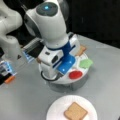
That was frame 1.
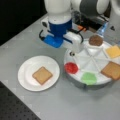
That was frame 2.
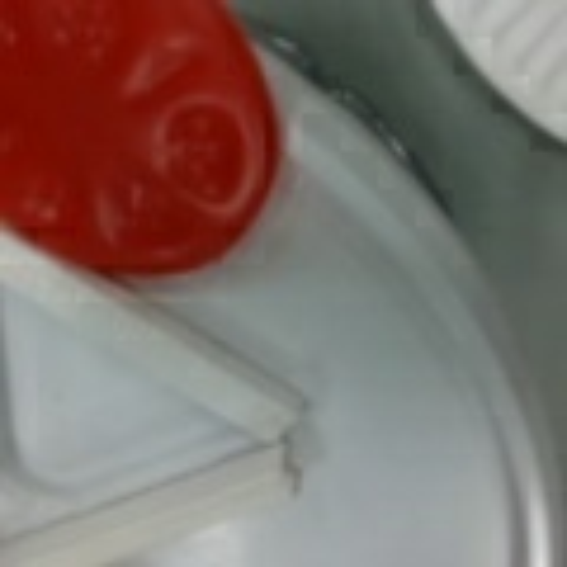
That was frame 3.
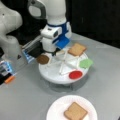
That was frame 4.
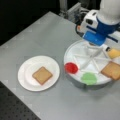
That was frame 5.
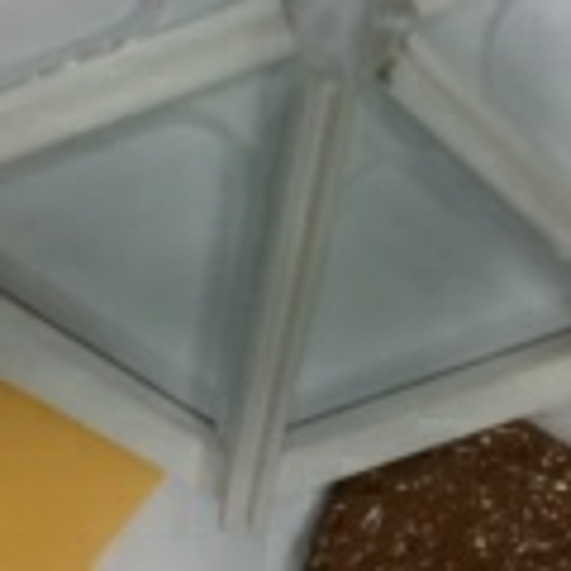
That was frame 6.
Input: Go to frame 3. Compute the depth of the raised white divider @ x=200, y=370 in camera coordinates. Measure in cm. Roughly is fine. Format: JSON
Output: {"value_cm": 15}
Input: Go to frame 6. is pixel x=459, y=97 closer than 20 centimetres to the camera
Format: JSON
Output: {"value": true}
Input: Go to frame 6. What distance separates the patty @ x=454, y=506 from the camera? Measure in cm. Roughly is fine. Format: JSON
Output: {"value_cm": 16}
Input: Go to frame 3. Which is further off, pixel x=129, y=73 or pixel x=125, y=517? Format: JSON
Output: {"value": "pixel x=125, y=517"}
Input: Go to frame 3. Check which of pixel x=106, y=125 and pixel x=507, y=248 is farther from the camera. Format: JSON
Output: {"value": "pixel x=507, y=248"}
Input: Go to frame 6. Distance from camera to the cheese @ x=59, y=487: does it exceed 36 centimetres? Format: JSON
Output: {"value": false}
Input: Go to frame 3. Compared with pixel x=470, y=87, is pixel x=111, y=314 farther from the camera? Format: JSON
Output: {"value": false}
